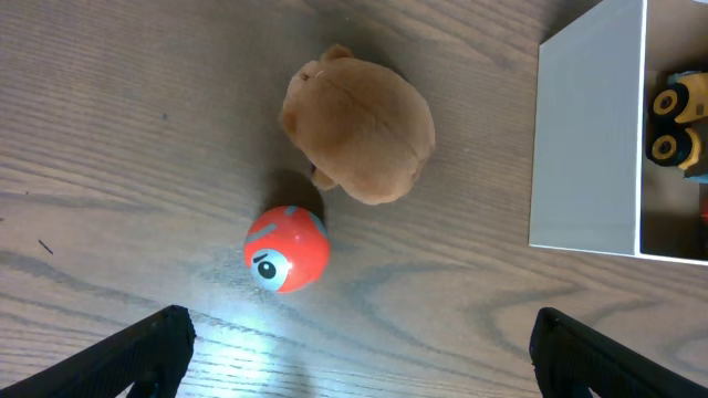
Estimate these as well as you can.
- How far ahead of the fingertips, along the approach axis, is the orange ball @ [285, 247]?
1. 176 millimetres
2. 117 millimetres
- 2
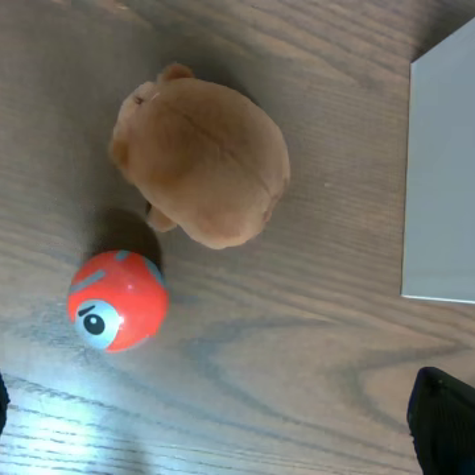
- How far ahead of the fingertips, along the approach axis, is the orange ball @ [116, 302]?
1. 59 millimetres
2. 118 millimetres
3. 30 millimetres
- 2
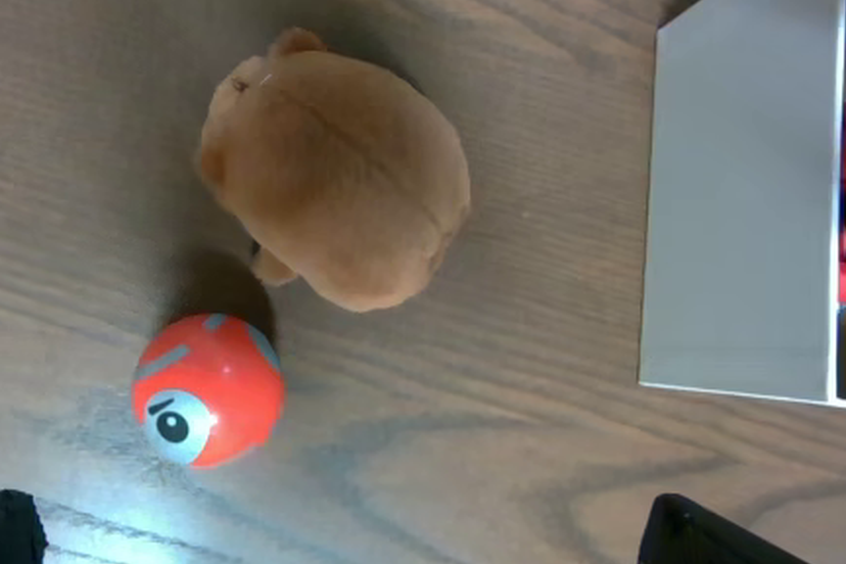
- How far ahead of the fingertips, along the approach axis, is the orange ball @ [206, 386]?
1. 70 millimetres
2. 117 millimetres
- 2
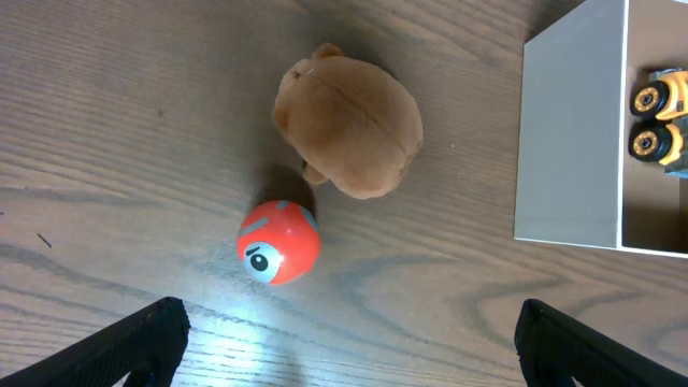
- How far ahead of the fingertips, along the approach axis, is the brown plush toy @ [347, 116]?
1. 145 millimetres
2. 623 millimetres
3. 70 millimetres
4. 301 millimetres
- 1
